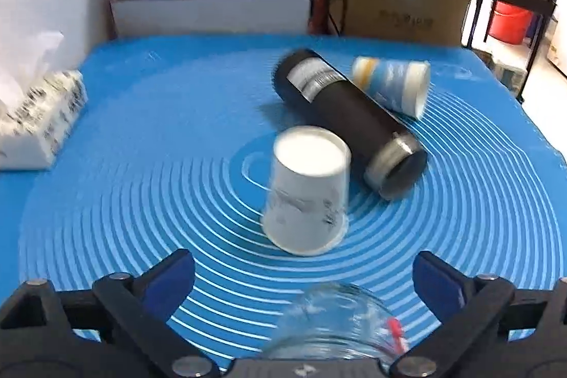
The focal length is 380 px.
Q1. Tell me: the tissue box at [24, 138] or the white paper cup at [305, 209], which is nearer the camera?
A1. white paper cup

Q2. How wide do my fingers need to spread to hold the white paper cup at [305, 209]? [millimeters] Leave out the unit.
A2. 56

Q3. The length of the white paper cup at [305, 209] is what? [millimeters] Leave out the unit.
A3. 97

